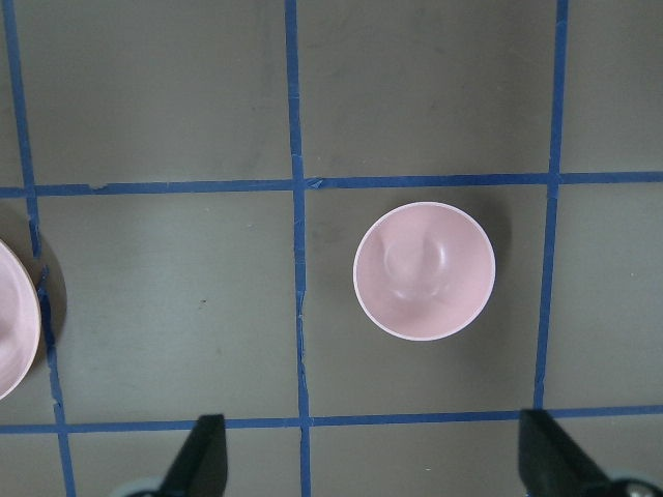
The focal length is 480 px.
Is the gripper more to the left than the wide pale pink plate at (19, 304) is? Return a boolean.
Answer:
false
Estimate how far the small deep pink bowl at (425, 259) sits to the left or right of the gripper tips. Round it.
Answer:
right: 0.07 m
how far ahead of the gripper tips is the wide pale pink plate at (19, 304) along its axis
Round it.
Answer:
0.28 m
